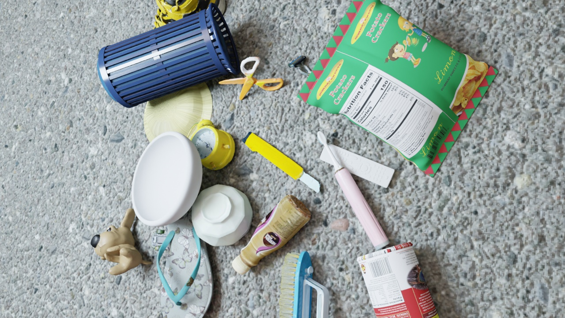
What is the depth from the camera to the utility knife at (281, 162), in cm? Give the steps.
Edges: (245, 137), (320, 187)
Actual size across the line of sight ≈ 16.8 cm
Size in pixels = √((320 - 245)² + (187 - 137)²) = 90 px
Focal length ≈ 410 px
Distance = focal length × actual size / size in pixels = 410 × 16.8 / 90 = 76.5 cm
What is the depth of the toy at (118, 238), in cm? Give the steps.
Edges: (128, 208), (147, 264)
Actual size across the line of sight ≈ 12.2 cm
Size in pixels = √((147 - 128)² + (264 - 208)²) = 59 px
Distance = focal length × actual size / size in pixels = 410 × 12.2 / 59 = 84.8 cm
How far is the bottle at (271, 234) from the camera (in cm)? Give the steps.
Edges: (235, 270), (302, 202)
Actual size across the line of sight ≈ 16.9 cm
Size in pixels = √((302 - 235)² + (270 - 202)²) = 95 px
Distance = focal length × actual size / size in pixels = 410 × 16.9 / 95 = 72.9 cm
